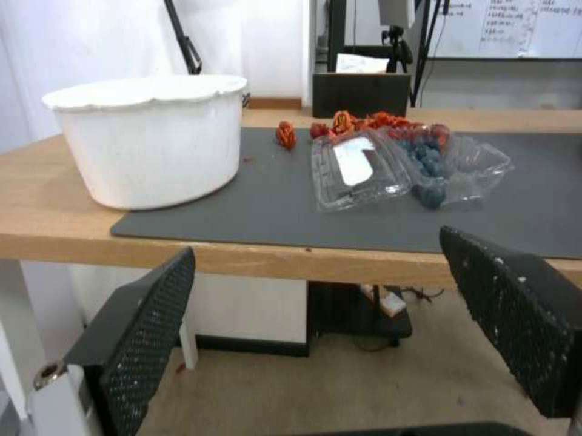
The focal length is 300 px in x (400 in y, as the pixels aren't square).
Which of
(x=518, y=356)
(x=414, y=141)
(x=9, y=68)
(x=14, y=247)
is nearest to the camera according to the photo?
(x=518, y=356)

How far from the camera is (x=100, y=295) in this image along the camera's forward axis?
4.017 ft

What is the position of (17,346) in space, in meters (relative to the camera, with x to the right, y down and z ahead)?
(-0.384, 0.133, 0.407)

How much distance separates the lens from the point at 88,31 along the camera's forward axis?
0.849 metres

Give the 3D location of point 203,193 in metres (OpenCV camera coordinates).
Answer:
(-0.104, -0.024, 0.350)

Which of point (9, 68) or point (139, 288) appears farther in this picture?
point (9, 68)

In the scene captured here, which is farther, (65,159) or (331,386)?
(331,386)

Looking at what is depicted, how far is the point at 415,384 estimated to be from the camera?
43.52 inches

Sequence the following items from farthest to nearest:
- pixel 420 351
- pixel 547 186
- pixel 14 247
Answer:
pixel 420 351 → pixel 547 186 → pixel 14 247

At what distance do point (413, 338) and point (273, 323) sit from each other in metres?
0.617

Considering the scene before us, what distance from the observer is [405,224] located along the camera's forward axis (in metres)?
0.302

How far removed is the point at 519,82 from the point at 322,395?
3012 millimetres

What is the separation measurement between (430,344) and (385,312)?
0.695 ft

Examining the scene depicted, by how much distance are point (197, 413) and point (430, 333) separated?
985 millimetres

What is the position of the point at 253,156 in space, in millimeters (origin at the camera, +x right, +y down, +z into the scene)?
(-61, -77, 479)

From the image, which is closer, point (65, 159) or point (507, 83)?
point (65, 159)

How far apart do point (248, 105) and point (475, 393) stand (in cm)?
110.9

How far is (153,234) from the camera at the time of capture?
0.294 metres

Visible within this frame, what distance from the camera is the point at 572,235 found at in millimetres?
283

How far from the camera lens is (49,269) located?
3.517 ft

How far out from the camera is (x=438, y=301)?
4.756 feet

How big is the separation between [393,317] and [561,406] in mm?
1274

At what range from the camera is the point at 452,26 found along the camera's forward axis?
7.603 ft
